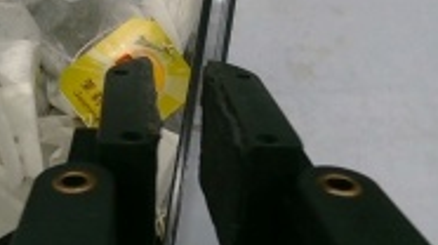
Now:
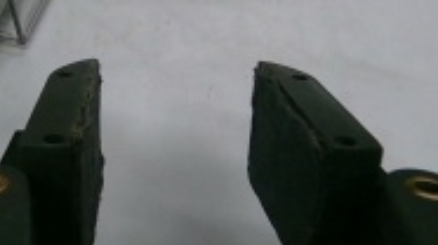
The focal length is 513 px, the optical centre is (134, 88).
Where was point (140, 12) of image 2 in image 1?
[288, 102]
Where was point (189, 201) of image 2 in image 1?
hidden
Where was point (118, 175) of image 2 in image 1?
hidden
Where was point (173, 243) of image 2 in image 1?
out of view
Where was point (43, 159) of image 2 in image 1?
on the gripper
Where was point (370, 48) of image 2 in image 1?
out of view
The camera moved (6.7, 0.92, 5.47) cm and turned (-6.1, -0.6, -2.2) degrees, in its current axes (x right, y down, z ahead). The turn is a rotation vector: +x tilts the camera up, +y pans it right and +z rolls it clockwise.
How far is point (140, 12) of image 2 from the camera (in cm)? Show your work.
Same point in image 1: (288, 102)
Lens distortion: small
Without the rotation = (288, 102) rotated by (6.1, 0.6, 2.2) degrees = (295, 53)
Shift in x = 295 − 140 = 155 px
Pixels from centre = 295 − 134 = 161 px
Depth = (focal length × move right − pixels from centre × move ahead) / shift = (513 × 6.7 − 161 × 5.47) / 155 = (3437.1 − 880.67) / 155 = 2556.43 / 155 = 16.5 cm
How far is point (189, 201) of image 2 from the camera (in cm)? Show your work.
Same point in image 1: hidden, so can't triangulate
Depth by eye ≈ 12.7 cm
